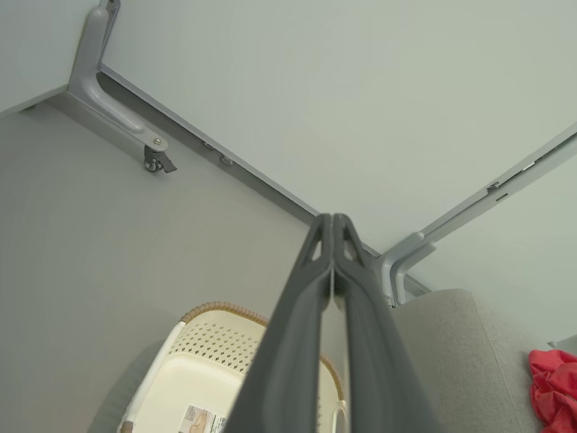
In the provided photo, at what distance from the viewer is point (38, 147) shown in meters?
0.584

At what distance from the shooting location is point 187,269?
0.617m

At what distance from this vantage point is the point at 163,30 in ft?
2.046

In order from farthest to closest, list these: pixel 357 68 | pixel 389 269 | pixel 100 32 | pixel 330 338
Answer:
pixel 389 269 → pixel 330 338 → pixel 357 68 → pixel 100 32

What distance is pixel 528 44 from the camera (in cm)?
52.0

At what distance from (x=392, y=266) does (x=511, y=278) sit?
45.1 cm

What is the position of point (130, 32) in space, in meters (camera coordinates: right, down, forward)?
(-0.337, -0.393, 0.635)

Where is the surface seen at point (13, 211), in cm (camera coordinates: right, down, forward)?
(-44.1, -0.8, 50.0)

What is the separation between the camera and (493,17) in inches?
19.83

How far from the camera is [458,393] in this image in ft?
1.577

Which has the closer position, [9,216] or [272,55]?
[9,216]

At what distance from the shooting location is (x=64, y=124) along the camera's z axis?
64.1 cm

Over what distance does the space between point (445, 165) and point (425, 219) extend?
7.51 inches

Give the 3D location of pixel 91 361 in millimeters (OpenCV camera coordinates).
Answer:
(-284, 210, 448)

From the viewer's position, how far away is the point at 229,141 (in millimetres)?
772

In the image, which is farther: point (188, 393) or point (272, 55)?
point (272, 55)

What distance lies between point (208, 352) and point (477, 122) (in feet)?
2.459

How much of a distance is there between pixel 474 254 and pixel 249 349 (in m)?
0.798

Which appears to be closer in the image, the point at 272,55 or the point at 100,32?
the point at 100,32

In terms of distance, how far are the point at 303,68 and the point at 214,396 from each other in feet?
2.142

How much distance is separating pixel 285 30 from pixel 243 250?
0.495 metres

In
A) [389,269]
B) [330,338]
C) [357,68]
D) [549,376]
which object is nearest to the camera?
[549,376]

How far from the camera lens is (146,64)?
0.673m
